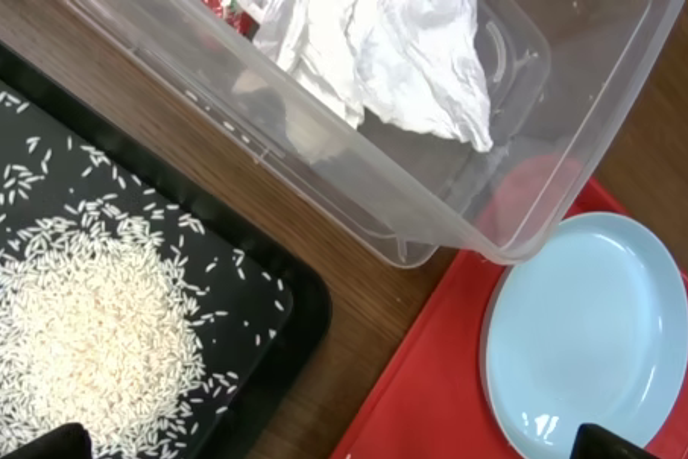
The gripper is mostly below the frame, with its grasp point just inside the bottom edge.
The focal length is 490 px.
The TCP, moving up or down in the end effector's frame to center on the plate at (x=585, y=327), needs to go 12.0 cm down.
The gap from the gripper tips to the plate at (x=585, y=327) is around 32.1 cm.
